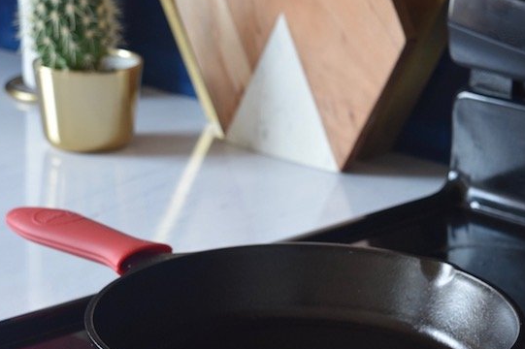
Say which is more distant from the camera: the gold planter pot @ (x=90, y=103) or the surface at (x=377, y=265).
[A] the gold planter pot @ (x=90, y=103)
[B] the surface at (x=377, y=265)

A

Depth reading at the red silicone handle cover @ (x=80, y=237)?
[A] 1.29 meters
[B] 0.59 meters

A

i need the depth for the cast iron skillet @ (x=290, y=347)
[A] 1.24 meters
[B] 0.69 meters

A

